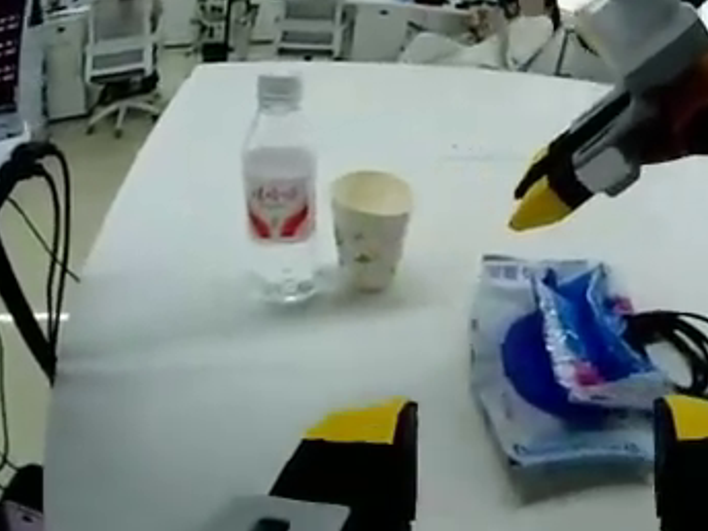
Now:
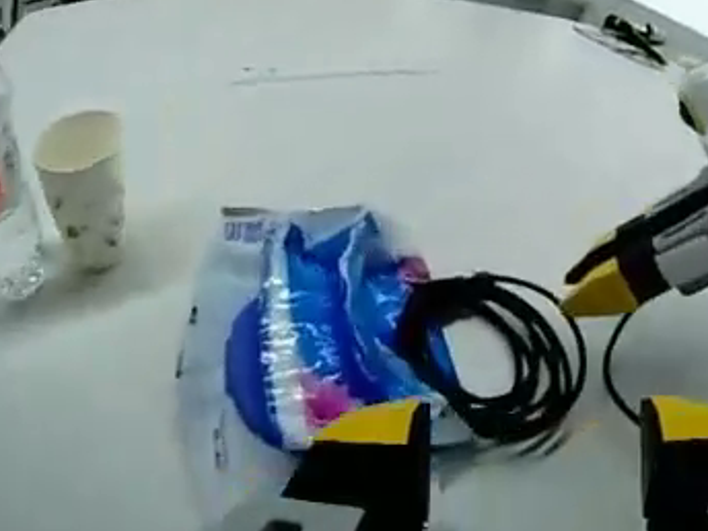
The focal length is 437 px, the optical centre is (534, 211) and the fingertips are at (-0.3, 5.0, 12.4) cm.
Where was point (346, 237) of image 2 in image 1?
[587, 279]
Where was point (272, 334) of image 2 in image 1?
[550, 335]
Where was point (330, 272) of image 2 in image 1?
[577, 302]
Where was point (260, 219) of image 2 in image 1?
[515, 264]
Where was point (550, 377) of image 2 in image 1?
out of view
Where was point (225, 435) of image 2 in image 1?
[510, 399]
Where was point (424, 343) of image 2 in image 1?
[644, 354]
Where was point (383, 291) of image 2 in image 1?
[610, 317]
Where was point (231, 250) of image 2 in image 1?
[498, 283]
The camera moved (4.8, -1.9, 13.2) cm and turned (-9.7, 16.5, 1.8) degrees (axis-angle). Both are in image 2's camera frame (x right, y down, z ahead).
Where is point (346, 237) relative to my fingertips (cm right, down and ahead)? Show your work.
Same point in image 1: (587, 279)
Lens distortion: too large to triangulate
Depth ≈ 22.9 cm
Right of the camera ≈ -10.6 cm
Down from the camera ≈ 1.5 cm
From the fingertips = (right, down, depth) − fingertips = (-10.6, 1.5, 22.9) − (-0.3, 5.0, 12.4) = (-10.3, -3.5, 10.5) cm
Between the fingers? no
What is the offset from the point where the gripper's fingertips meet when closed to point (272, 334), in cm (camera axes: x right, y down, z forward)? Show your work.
Same point in image 1: (550, 335)
Lens distortion: too large to triangulate
Depth ≈ 17.1 cm
Right of the camera ≈ -12.2 cm
Down from the camera ≈ 5.7 cm
From the fingertips = (right, down, depth) − fingertips = (-12.2, 5.7, 17.1) − (-0.3, 5.0, 12.4) = (-11.9, 0.7, 4.7) cm
Between the fingers? no
